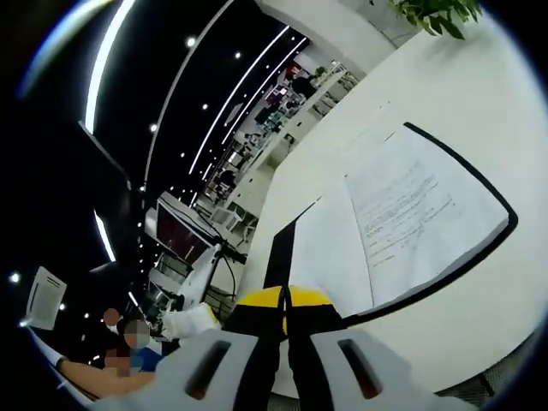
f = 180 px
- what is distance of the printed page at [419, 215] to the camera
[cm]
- 17.8 centimeters
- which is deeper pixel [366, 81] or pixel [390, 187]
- Pixel [366, 81]
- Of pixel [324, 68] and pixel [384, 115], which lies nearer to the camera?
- Pixel [384, 115]
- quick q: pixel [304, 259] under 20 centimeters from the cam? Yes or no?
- No
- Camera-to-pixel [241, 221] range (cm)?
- 322.0 centimeters
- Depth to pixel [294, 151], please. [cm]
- 107.8 centimeters
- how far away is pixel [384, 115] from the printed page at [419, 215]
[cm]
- 35.8 centimeters
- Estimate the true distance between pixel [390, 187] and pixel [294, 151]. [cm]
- 89.7 centimeters
